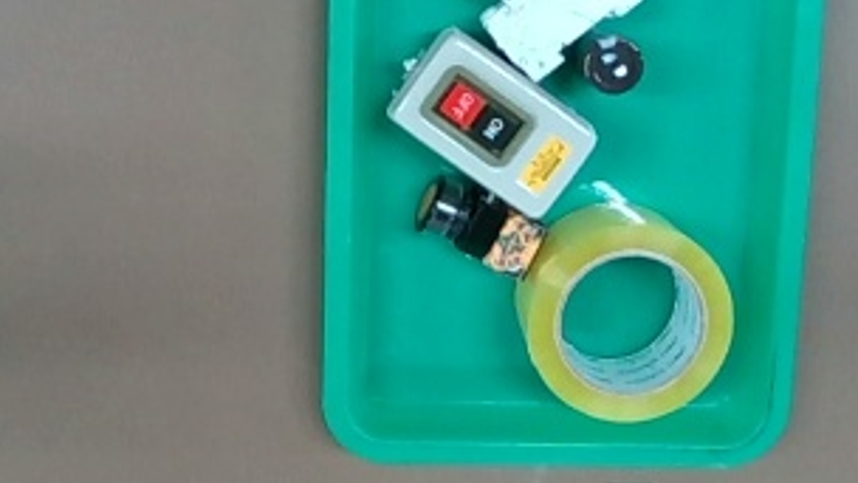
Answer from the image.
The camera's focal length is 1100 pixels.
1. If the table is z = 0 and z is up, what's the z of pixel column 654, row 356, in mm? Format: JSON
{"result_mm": 16}
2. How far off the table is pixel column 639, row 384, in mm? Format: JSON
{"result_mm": 36}
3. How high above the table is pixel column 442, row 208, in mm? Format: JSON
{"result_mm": 35}
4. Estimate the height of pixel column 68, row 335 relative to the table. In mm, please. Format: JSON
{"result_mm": 0}
